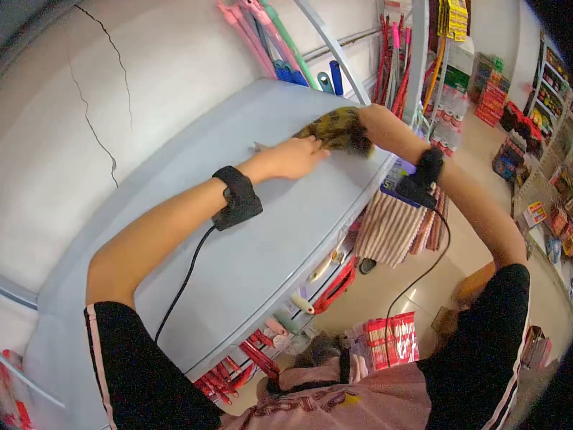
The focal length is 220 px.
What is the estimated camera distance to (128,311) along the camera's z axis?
0.525 ft

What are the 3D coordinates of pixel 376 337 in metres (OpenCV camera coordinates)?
(0.412, 0.537, 0.809)

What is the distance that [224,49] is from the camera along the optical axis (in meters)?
0.508

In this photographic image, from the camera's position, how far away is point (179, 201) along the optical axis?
8.37 inches

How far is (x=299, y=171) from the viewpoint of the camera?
290 mm

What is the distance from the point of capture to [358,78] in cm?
114.4

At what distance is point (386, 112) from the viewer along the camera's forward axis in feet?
0.927

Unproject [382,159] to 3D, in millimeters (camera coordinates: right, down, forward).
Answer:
(180, -100, 369)

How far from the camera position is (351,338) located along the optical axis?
2.995ft

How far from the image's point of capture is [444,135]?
5.037ft

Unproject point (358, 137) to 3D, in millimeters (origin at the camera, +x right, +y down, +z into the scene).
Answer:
(135, -139, 369)

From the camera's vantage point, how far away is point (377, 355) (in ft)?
2.450
